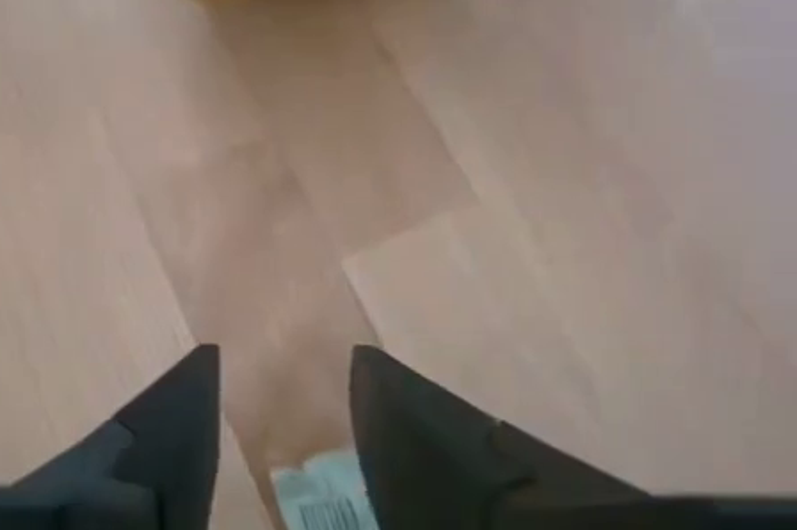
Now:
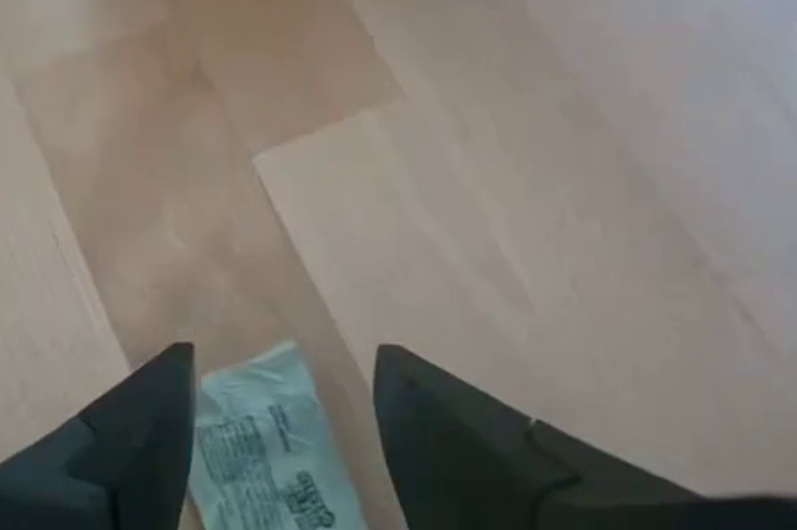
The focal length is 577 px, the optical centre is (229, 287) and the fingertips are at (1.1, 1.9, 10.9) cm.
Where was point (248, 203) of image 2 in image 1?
[338, 302]
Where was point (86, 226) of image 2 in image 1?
[197, 324]
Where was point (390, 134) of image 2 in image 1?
[463, 233]
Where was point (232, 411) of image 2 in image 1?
[331, 493]
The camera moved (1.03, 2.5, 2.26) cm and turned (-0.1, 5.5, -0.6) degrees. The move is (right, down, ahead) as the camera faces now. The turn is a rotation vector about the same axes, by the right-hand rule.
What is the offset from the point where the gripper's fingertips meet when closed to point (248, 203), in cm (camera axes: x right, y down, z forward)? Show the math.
In image 1: (338, 302)
Lens distortion: small
Corrected for the turn = (338, 302) rotated by (0.1, -5.5, 0.6) degrees = (281, 302)
Shift in y = 302 - 203 = 99 px
Pixels from centre = 302 - 287 = 15 px
Depth = (focal length * move down - pixels from centre * move ahead) / shift = (577 * 2.5 - 15 * 2.26) / 99 = (1442.5 - 33.9) / 99 = 1408.6 / 99 = 14.2 cm
Right of the camera = (x - centre x) * depth / focal length = (248 - 229) * 14.2 / 577 = 0.5 cm
Down from the camera = (y - centre y) * depth / focal length = (203 - 287) * 14.2 / 577 = -2.1 cm
Offset = (right, down, depth) - fingertips = (0.5, -2.1, 14.2) - (1.1, 1.9, 10.9) = (-0.6, -4.0, 3.3) cm
Between the fingers? no
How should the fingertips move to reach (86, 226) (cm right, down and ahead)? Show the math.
In image 1: (197, 324)
Lens distortion: small
Corrected for the turn = (197, 324) rotated by (0.1, -5.5, 0.6) degrees = (141, 323)
Shift in y = 323 - 226 = 97 px
Pixels from centre = 323 - 287 = 36 px
Depth = (focal length * move down - pixels from centre * move ahead) / shift = (577 * 2.5 - 36 * 2.26) / 97 = (1442.5 - 81.36) / 97 = 1361.14 / 97 = 14.0 cm
Right of the camera = (x - centre x) * depth / focal length = (86 - 229) * 14.0 / 577 = -3.5 cm
Down from the camera = (y - centre y) * depth / focal length = (226 - 287) * 14.0 / 577 = -1.5 cm
Offset = (right, down, depth) - fingertips = (-3.5, -1.5, 14.0) - (1.1, 1.9, 10.9) = (-4.6, -3.4, 3.1) cm
Between the fingers? no
